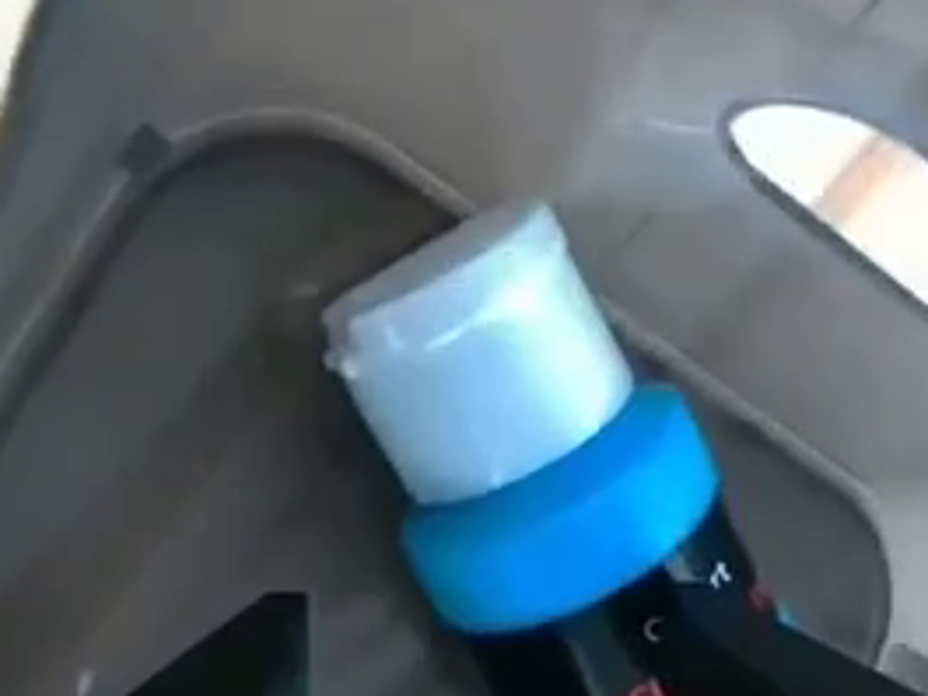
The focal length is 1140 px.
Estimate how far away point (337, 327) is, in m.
0.119
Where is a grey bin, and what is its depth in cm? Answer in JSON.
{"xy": [411, 12], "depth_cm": 13.0}
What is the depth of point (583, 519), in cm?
11.4
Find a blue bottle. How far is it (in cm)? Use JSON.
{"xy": [572, 543], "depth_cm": 11.4}
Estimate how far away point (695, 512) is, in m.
0.117
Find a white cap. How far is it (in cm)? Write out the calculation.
Location: (481, 365)
Edge pixels: (366, 421), (589, 297)
Size in pixels = √((589 - 366)² + (421 - 297)²) = 255 px
True size ≈ 2.7 cm
Depth = focal length · true size / size in pixels = 1140 · 2.7 / 255 = 12.1 cm
